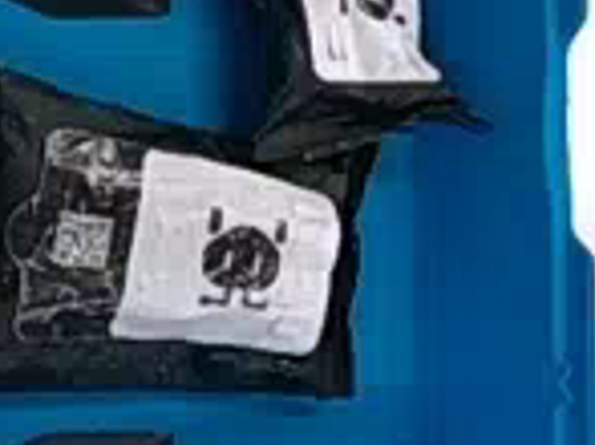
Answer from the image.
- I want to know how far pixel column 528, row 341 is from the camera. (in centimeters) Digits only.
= 31.1
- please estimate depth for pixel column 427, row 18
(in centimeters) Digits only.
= 36.0
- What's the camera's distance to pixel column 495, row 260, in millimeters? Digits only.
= 325
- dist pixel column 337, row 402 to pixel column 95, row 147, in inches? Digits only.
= 5.6
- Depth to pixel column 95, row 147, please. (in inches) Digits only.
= 9.8
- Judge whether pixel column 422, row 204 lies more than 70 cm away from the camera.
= no
